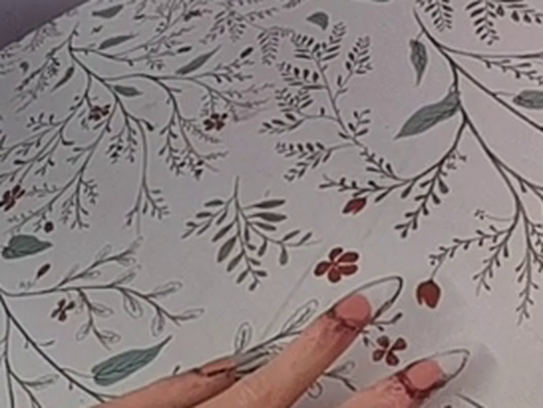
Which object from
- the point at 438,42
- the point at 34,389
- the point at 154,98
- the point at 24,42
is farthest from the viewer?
the point at 24,42

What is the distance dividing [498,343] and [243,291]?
0.333 feet

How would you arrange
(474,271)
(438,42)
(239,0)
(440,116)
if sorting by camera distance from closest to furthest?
(474,271)
(440,116)
(438,42)
(239,0)

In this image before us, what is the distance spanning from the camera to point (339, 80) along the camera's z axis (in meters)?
0.346

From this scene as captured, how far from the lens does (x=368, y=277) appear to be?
9.89 inches

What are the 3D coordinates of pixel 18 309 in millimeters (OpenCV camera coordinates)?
(-118, 49, 300)

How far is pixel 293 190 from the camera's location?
0.977ft

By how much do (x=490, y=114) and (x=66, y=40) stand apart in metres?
0.344

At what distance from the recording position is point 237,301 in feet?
0.862

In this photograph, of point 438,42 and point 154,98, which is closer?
point 438,42

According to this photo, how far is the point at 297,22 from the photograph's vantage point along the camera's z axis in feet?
1.319

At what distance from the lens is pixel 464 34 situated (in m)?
0.342

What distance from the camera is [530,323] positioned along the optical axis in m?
0.215

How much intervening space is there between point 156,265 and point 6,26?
16.25 inches

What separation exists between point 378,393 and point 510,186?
4.38 inches

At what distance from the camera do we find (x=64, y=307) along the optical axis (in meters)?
0.291

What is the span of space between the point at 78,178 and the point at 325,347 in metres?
0.206

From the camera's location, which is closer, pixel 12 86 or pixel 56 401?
pixel 56 401

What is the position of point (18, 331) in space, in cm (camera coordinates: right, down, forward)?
(-11.4, 5.8, 28.9)

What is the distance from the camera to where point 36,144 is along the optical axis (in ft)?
1.322

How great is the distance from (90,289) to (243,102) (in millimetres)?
132

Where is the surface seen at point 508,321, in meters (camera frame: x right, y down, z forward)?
(0.080, 0.039, 0.218)

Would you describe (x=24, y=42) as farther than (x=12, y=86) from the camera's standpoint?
Yes
